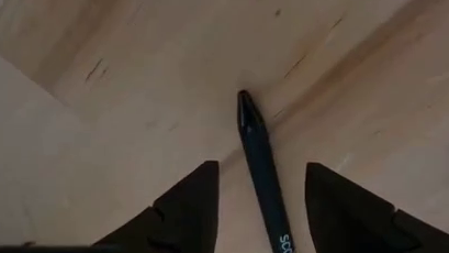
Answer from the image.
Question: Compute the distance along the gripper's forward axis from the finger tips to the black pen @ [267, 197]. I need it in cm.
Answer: Approx. 2.6 centimetres.

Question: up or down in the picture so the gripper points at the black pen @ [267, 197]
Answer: Down.

